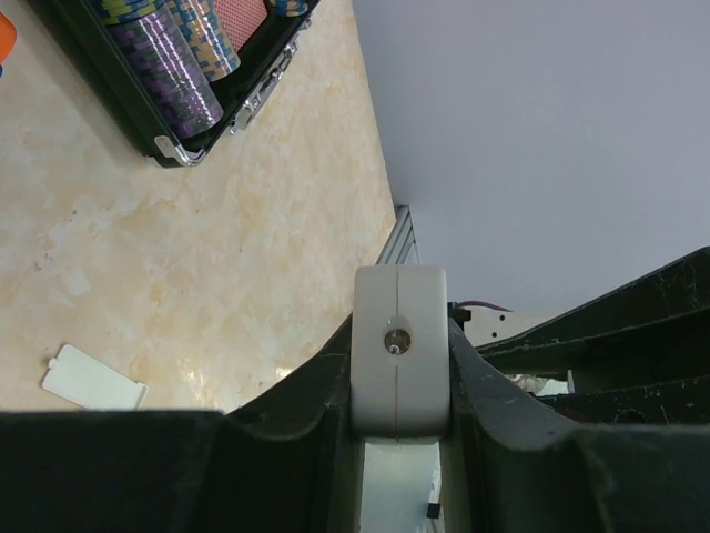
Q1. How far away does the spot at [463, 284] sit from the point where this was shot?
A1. Approximately 37.2 in.

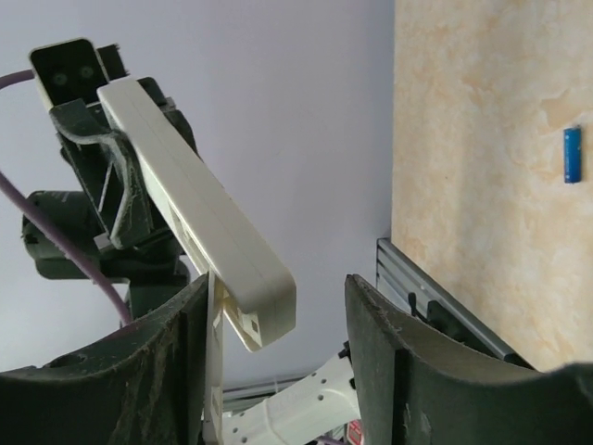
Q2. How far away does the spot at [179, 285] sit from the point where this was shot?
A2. Approximately 13.3 in.

